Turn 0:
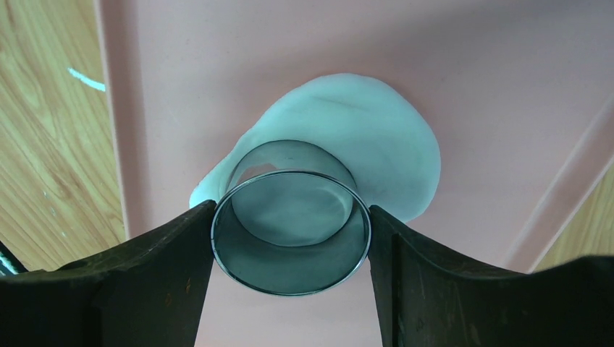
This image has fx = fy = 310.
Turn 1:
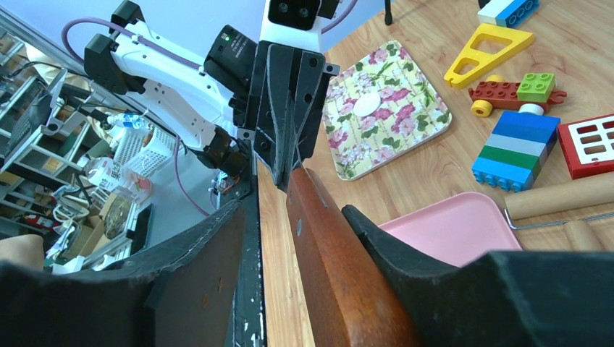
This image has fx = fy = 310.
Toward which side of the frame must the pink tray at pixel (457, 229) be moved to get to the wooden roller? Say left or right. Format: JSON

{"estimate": "right"}

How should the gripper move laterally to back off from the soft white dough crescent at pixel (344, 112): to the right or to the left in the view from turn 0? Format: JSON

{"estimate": "left"}

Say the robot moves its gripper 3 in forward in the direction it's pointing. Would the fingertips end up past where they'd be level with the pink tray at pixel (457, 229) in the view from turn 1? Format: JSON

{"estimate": false}

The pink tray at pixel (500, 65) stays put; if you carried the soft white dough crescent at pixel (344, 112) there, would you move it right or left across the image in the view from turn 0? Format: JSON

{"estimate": "right"}

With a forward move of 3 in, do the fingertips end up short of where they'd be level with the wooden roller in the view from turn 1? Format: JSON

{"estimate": true}

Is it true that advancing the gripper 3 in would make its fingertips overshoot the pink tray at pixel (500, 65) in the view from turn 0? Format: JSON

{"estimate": true}

